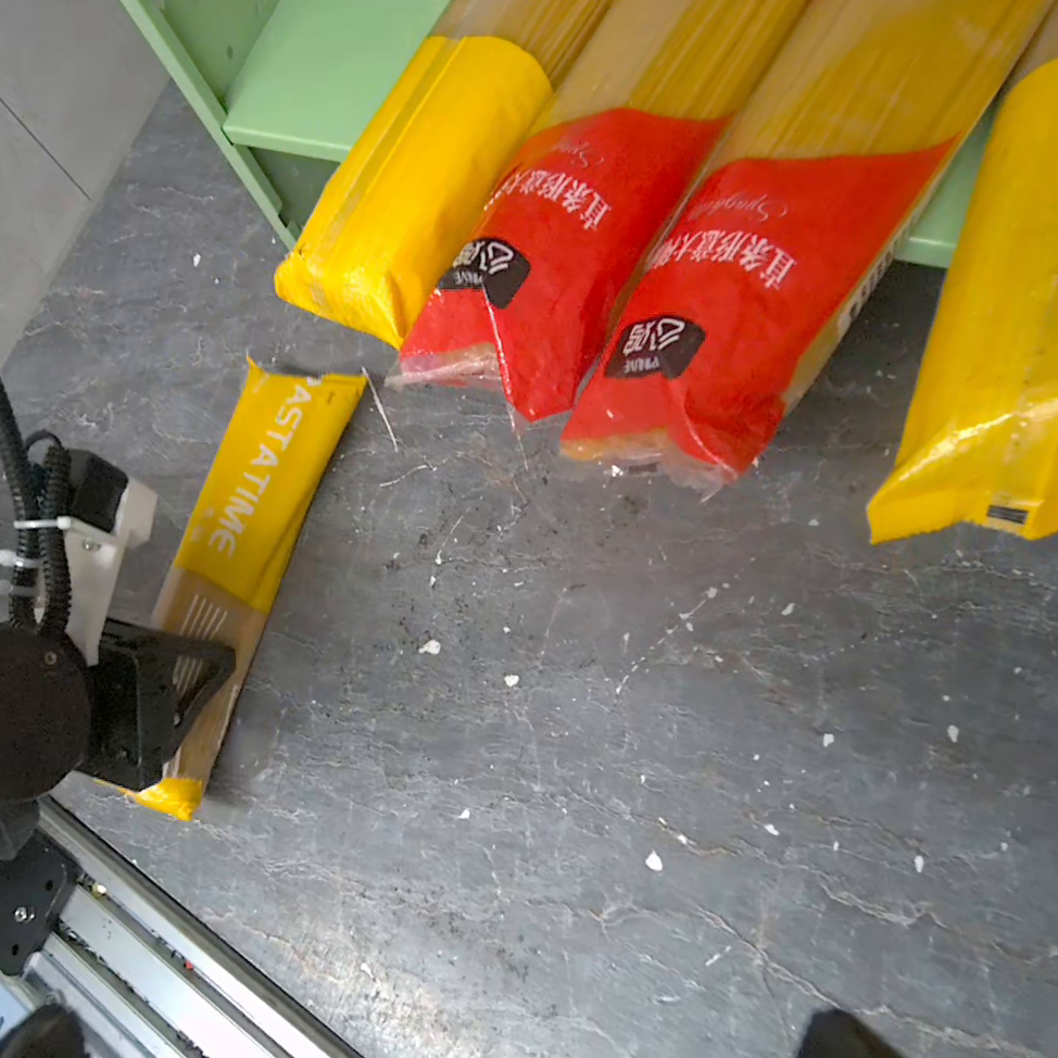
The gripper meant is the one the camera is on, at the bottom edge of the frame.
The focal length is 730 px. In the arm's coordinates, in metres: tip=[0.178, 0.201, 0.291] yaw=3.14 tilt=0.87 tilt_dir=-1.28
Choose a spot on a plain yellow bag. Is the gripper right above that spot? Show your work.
Plain yellow bag: at (406, 194)
Spot straight below the gripper: (644, 951)
Offset right in the picture: about -0.060 m
Offset up in the picture: about 0.282 m
Picture right, in the arm's axes = (cos(yaw), sin(yaw)) = (cos(3.14), sin(3.14)) = (-1.000, 0.002)
Picture up, in the arm's axes = (-sin(yaw), cos(yaw)) = (-0.002, -1.000)
Move = offset right * picture right + offset up * picture up = -0.060 * (-1.000, 0.002) + 0.282 * (-0.002, -1.000) = (0.059, -0.282) m
New position = tip + move = (0.178, 0.201) + (0.059, -0.282) = (0.237, -0.081) m
Distance to move = sqrt(0.059^2 + (-0.282)^2) = 0.288 m
Lined up (within 0.02 m)? 0.288 >= 0.02, so no
